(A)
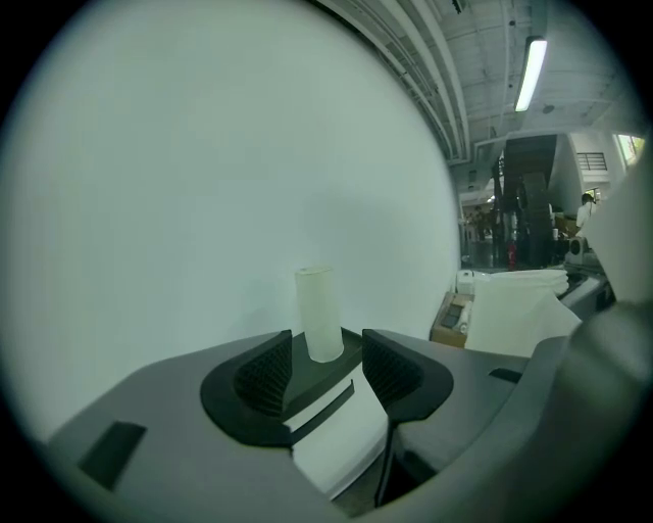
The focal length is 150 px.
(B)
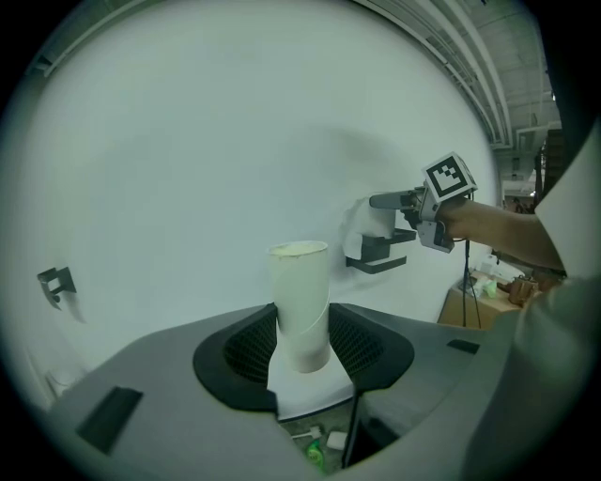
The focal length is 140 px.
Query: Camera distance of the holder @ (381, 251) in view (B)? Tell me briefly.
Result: 404 millimeters or so.
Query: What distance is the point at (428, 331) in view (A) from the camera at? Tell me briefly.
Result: Depth: 741 millimeters.
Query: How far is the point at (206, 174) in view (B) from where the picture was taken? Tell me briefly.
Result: 257 millimeters from the camera.
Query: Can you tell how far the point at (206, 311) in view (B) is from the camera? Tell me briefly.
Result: I'd estimate 300 millimeters.
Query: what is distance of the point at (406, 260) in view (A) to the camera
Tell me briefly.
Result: Its depth is about 497 millimeters.
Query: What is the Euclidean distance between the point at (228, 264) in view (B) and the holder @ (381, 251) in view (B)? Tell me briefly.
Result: Estimated: 428 millimeters.
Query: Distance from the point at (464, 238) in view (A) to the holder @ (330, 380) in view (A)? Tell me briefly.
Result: Somewhere around 4550 millimeters.
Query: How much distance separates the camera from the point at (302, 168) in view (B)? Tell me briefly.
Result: About 312 millimeters from the camera.
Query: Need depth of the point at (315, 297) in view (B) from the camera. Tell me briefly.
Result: The depth is 84 millimeters.
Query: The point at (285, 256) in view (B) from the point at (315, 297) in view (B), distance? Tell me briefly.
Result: About 32 millimeters.
